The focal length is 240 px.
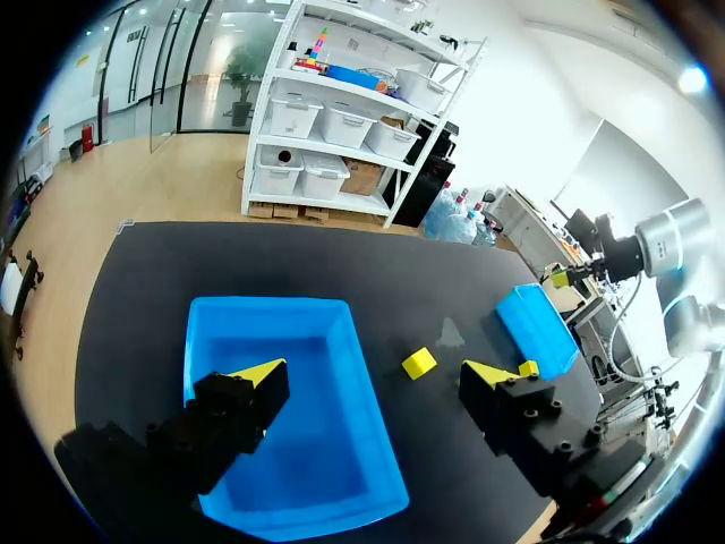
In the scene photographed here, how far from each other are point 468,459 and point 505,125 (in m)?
2.811

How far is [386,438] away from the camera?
17.9cm

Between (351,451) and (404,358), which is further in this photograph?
(404,358)

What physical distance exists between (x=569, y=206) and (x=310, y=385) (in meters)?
3.877

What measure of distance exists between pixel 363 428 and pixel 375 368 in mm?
101

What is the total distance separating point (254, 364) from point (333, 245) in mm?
253

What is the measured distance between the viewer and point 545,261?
2.439 metres

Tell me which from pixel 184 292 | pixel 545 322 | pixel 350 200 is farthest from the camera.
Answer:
pixel 350 200

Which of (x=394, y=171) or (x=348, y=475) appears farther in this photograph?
(x=394, y=171)

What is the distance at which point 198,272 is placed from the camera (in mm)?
275

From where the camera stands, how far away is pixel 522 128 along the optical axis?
1.922m

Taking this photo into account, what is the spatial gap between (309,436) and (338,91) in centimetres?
189.3

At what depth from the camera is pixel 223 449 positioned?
0.149 ft

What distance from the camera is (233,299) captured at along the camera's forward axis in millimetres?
210

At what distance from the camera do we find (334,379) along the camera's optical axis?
0.262 m

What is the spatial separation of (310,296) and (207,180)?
1.826 m

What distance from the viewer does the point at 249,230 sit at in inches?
14.39

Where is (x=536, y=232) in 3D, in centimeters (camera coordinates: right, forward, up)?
(210.9, 253.0, 57.1)

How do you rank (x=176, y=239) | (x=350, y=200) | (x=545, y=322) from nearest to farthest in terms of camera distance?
(x=176, y=239) → (x=545, y=322) → (x=350, y=200)

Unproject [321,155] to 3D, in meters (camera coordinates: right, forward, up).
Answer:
(-0.362, 1.475, 0.839)

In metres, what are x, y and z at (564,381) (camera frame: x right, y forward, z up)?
(0.508, 0.435, -0.277)

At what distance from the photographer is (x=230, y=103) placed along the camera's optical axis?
1.847 m

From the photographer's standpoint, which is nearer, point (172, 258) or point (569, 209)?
point (172, 258)
